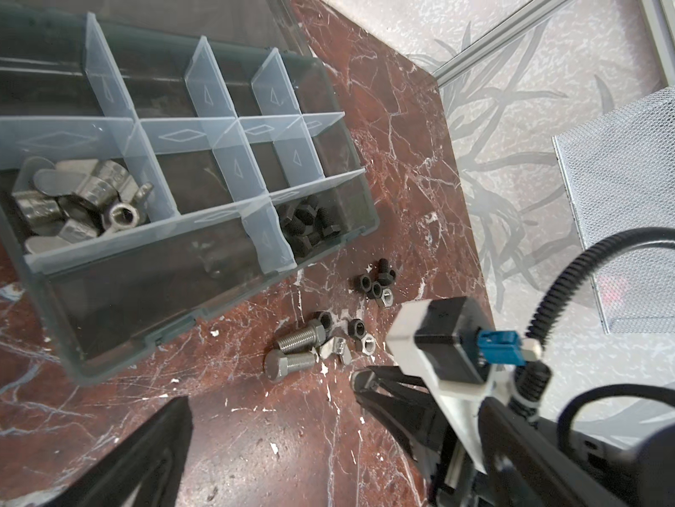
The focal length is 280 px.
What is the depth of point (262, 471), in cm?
24.8
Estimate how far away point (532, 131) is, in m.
0.628
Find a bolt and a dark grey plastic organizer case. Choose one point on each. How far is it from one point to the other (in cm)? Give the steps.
Bolt: pixel (281, 365), depth ≈ 25.3 cm
Dark grey plastic organizer case: pixel (244, 166), depth ≈ 24.2 cm
Difference across the image ≈ 16.5 cm
Depth difference = 25.3 - 24.2 = 1.1 cm
Total distance = √(difference across the image² + depth difference²) = √(16.5² + 1.1²) = 16.5 cm
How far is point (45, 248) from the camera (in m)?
0.161
